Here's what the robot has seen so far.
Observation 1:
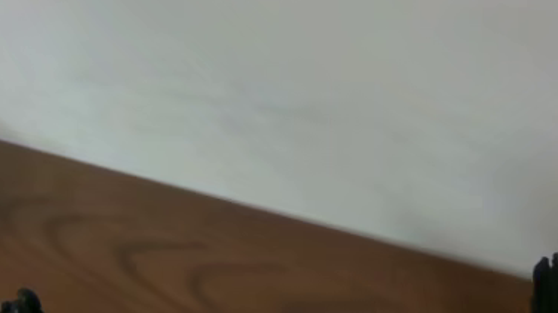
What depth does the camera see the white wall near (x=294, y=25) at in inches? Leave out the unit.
14.7

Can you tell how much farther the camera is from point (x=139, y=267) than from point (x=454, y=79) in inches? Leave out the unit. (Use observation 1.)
6.0

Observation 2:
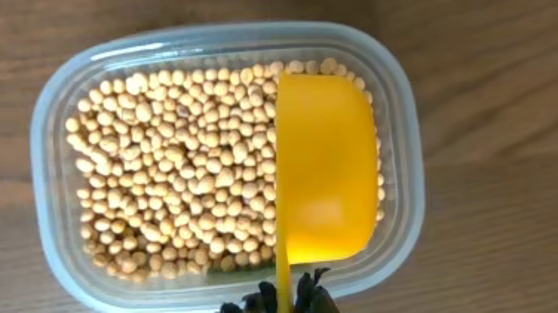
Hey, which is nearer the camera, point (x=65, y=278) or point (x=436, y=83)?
point (x=65, y=278)

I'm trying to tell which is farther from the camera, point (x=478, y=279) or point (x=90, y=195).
point (x=478, y=279)

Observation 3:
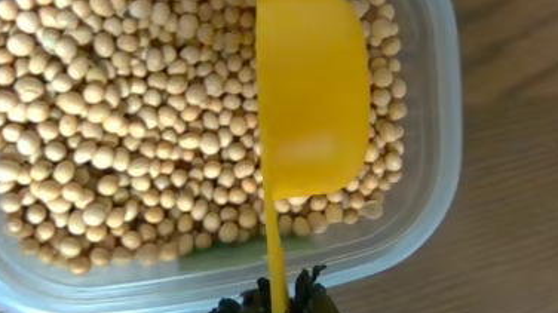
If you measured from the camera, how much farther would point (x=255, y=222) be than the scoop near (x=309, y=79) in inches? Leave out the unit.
1.8

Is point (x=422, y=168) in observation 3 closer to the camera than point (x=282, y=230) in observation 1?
Yes.

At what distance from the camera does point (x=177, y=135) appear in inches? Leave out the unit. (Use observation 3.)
6.6

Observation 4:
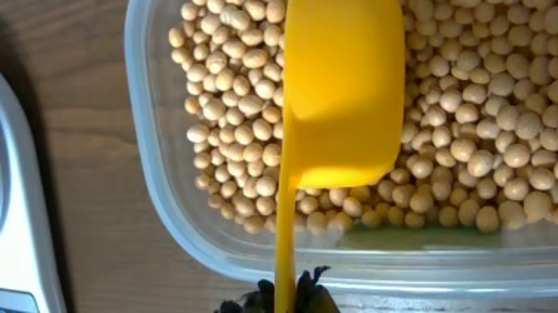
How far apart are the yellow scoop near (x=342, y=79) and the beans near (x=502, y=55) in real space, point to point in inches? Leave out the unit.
1.9

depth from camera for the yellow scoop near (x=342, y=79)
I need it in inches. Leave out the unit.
4.9

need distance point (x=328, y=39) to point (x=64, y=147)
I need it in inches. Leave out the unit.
8.7

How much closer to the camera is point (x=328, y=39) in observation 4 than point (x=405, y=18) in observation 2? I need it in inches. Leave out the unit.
6.1

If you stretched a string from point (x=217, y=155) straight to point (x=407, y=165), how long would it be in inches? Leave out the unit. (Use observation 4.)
2.6

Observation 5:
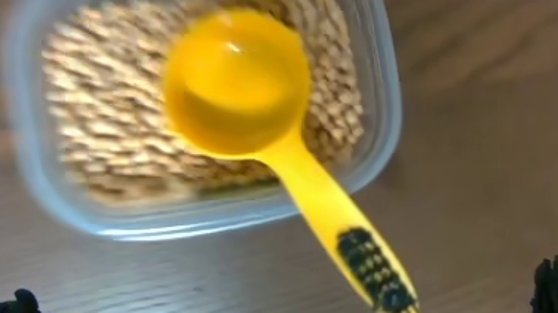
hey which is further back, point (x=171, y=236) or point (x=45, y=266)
point (x=45, y=266)

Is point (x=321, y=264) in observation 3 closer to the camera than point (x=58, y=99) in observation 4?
Yes.

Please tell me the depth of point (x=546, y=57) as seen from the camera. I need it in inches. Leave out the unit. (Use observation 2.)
11.2

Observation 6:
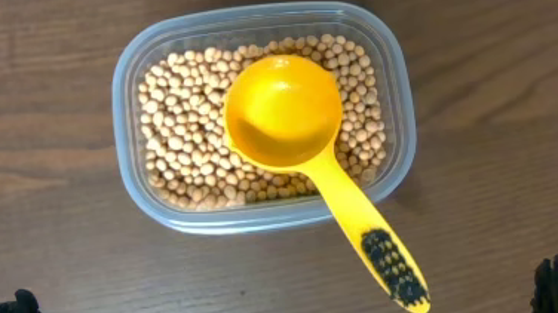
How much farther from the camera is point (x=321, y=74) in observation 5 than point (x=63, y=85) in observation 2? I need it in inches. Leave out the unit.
1.3

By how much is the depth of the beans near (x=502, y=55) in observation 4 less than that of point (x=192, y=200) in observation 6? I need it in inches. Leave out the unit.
5.2

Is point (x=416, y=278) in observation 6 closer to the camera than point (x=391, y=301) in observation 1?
Yes.

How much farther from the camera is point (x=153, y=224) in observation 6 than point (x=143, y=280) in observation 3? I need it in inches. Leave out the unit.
6.5

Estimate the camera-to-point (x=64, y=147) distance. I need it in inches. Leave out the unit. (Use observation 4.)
11.5

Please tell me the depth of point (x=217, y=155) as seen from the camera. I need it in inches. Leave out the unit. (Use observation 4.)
6.8

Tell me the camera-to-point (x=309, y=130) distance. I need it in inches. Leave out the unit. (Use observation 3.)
5.0

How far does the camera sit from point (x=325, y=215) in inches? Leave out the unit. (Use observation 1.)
19.7

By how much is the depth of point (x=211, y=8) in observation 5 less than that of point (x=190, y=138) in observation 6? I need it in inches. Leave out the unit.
2.1

